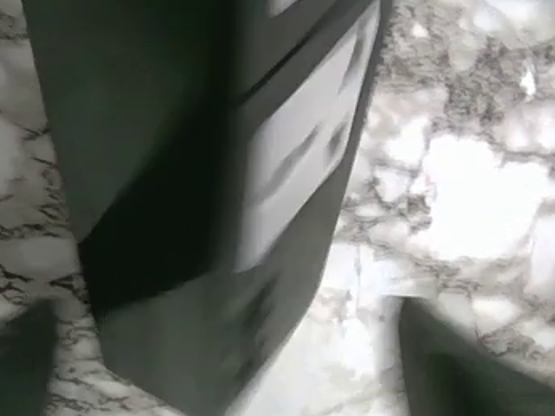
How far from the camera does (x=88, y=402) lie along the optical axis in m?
0.180

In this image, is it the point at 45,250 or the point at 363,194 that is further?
the point at 363,194

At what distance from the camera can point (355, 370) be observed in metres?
0.220

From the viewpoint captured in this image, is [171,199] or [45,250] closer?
[171,199]

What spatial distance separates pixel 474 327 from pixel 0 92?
6.72 inches

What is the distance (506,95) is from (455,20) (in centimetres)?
3.3

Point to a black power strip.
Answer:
(203, 154)

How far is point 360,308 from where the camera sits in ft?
0.709

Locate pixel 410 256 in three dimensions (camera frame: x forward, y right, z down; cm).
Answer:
(22.1, 4.2, 1.6)

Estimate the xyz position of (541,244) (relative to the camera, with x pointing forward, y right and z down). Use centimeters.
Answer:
(24.9, 9.4, 1.3)

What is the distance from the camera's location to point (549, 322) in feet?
0.855

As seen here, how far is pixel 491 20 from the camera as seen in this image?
0.713 ft

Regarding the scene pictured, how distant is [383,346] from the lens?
0.733 ft

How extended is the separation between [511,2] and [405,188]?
68mm

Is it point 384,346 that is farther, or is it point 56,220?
point 384,346

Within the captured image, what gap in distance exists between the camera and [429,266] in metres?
0.226

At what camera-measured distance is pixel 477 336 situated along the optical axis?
0.244 m
